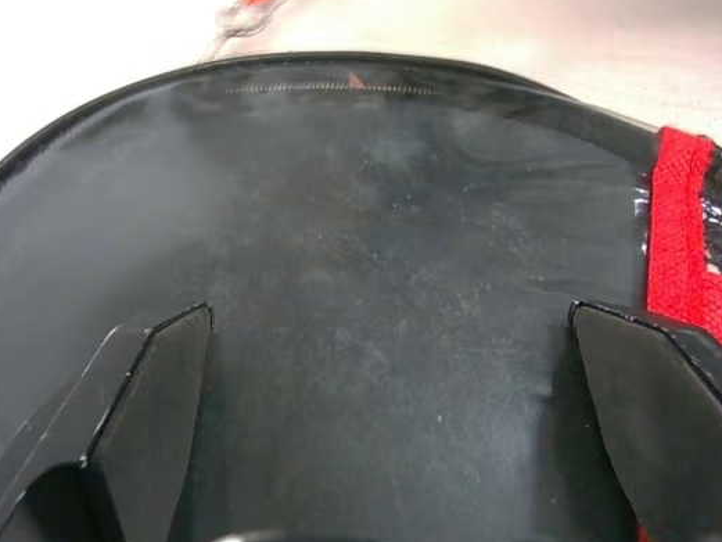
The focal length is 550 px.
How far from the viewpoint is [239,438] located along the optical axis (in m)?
0.100

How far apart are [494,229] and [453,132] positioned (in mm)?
38

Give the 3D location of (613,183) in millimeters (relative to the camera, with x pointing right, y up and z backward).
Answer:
(59, 21, -130)

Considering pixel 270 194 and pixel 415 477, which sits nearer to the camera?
pixel 415 477

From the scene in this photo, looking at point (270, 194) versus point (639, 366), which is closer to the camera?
point (639, 366)

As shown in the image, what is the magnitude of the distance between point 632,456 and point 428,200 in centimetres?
7.5

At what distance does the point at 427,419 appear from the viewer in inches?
3.98

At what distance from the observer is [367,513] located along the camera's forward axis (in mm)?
92

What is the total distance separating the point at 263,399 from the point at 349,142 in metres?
0.081

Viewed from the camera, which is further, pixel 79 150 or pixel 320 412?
pixel 79 150

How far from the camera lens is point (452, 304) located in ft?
0.383

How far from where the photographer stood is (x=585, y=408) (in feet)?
0.326

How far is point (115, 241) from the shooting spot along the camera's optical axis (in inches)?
5.47

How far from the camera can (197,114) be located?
170mm

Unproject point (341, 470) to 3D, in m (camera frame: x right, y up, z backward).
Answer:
(-0.004, -0.035, -0.096)

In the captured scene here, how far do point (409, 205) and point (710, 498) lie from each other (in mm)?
88

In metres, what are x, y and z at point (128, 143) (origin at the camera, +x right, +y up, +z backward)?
(-0.071, 0.039, -0.164)

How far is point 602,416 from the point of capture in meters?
0.092

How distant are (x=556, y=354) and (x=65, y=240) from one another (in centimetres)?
12.4

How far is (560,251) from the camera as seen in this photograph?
12.2cm

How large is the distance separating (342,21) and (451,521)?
8.30 inches
